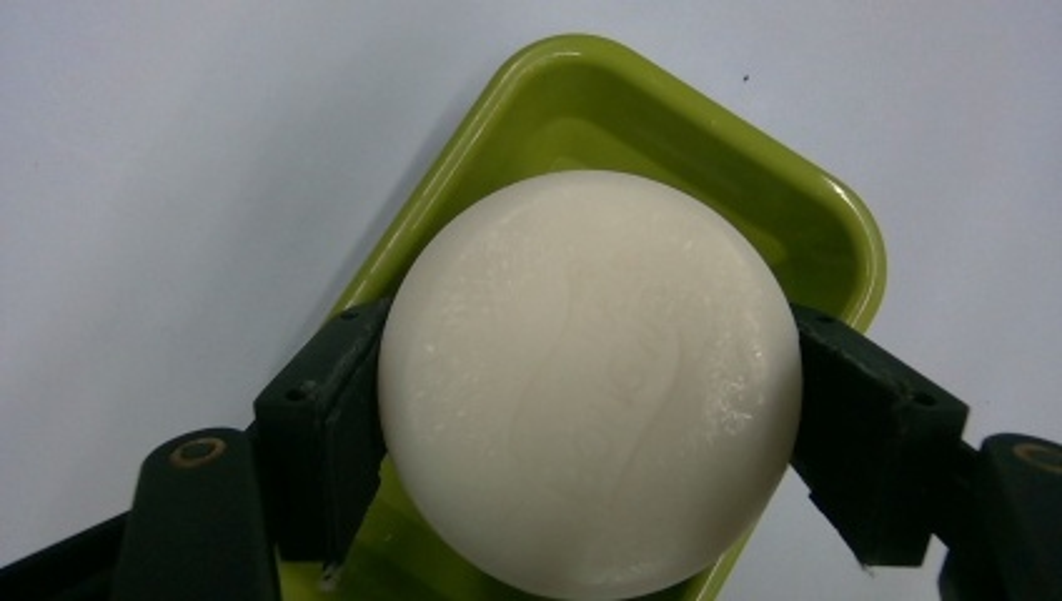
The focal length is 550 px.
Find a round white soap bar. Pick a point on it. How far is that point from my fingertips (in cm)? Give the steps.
Where the fingertips would meet: at (577, 336), depth ≈ 11.4 cm
Round white soap bar: at (592, 354), depth ≈ 7.6 cm
Forward = object depth - fingertip depth = 7.6 - 11.4 = -3.8 cm
Right of the fingertips ≈ -0.1 cm
Down from the fingertips ≈ 0.0 cm
Total distance = √(forward² + right² + down²) = √((-3.8)² + (-0.1)² + 0.0²) = 3.8 cm
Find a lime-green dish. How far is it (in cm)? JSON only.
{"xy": [579, 106], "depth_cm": 13.0}
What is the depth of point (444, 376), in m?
0.076
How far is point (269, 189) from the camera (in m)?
0.148
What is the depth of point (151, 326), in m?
0.142
